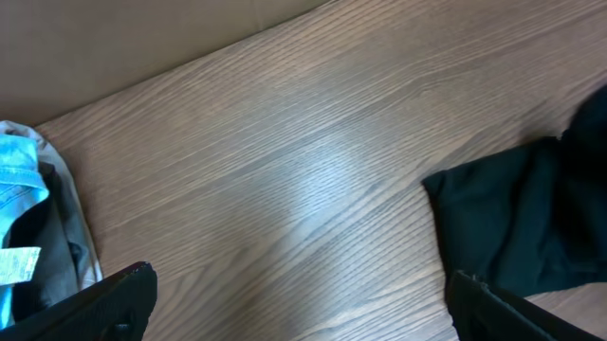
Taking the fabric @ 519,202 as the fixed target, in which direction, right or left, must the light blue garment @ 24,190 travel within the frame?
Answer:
Right
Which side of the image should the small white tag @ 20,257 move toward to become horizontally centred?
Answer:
Right
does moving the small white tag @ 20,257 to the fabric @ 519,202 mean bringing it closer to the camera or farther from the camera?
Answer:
Farther
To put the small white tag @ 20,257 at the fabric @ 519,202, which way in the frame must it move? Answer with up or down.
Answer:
Up
